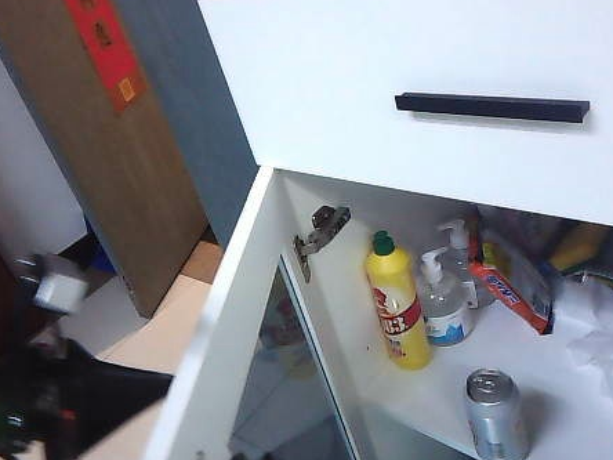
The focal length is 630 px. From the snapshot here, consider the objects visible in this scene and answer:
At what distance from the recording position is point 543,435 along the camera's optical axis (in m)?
0.794

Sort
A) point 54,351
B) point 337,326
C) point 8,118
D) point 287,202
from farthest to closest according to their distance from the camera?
point 8,118 → point 337,326 → point 287,202 → point 54,351

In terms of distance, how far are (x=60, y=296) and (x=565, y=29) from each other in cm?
35.7

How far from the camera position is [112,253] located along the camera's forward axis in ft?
6.626

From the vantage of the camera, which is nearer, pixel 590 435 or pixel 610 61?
pixel 610 61

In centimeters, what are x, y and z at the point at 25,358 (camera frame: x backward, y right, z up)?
(-41.7, -18.5, -8.4)

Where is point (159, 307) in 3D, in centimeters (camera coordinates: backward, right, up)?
(-215.1, -50.2, -26.4)

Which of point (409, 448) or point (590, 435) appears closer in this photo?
point (590, 435)

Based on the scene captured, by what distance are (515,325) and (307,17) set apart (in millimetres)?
621

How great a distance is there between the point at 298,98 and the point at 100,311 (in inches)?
71.16

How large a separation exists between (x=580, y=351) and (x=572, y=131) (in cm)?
53.9

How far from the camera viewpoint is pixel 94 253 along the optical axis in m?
2.358

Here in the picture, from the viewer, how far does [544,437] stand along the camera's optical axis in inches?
31.16

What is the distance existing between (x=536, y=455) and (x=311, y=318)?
32.0 centimetres

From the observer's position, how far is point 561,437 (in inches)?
30.92

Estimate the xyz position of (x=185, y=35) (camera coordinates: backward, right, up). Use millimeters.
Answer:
(-1249, -241, 388)

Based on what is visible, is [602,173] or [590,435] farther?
[590,435]

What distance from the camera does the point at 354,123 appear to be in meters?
0.575

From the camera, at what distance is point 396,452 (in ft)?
3.416

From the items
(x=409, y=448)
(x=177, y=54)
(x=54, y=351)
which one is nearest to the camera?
(x=54, y=351)

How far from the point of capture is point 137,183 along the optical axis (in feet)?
6.723

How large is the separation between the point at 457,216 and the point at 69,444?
0.720 meters

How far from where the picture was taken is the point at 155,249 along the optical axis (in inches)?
84.61
